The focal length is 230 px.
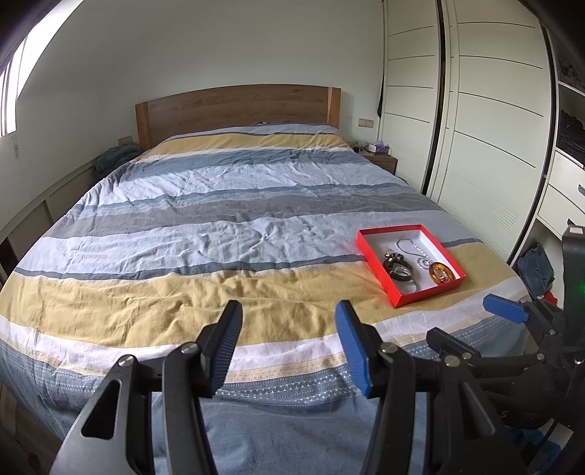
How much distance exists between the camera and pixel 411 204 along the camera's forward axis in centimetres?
73.1

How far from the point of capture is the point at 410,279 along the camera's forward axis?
42.1 cm

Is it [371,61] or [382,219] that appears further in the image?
[371,61]

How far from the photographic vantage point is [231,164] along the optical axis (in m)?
1.08

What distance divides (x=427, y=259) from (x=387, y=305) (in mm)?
203

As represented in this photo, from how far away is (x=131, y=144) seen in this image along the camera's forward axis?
60.27 inches

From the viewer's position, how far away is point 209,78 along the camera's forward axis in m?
1.43

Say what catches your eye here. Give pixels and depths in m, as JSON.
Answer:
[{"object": "red box", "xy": [373, 259], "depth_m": 0.443}, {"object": "amber oval pendant", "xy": [443, 275], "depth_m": 0.430}]

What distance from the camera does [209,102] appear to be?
60.06 inches

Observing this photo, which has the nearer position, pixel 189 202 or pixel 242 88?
pixel 189 202

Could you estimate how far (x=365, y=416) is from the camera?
0.21 m

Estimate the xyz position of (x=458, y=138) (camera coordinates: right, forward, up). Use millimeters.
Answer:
(1144, 1072, 730)

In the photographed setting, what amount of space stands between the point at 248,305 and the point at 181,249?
236 millimetres

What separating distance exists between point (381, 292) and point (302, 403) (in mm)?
261

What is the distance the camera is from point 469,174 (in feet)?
3.44

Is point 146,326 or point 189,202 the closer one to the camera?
point 146,326

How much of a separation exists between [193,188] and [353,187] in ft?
2.06

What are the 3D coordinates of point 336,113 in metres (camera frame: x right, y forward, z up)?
(0.424, 1.763, 1.215)
